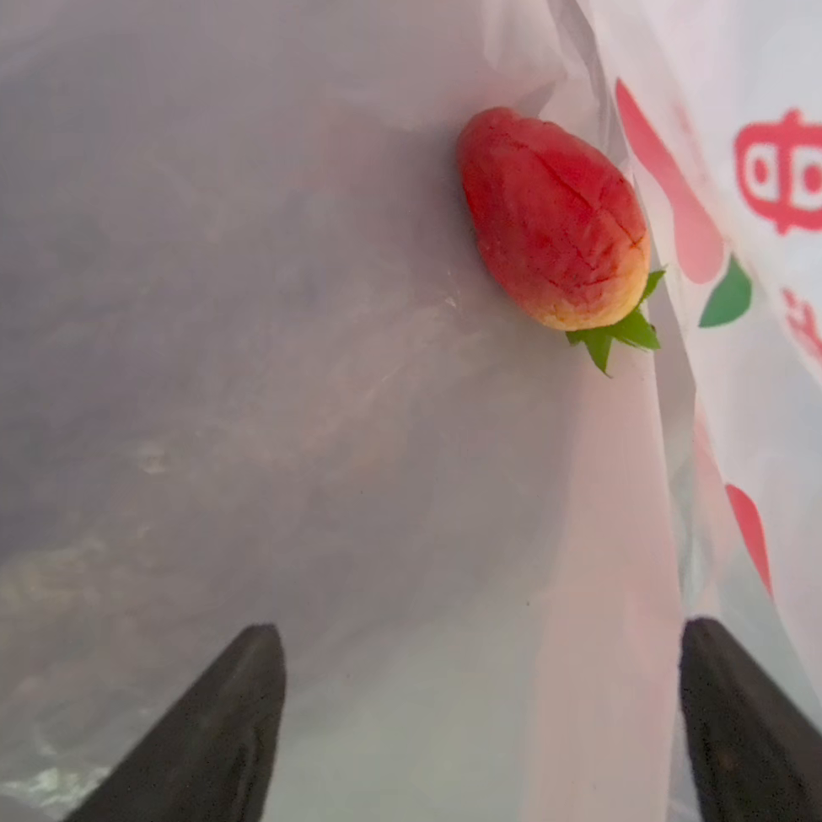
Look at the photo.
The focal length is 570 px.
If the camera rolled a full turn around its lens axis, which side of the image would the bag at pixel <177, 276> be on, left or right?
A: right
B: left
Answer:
B
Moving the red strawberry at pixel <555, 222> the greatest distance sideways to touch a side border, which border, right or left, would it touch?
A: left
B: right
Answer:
A
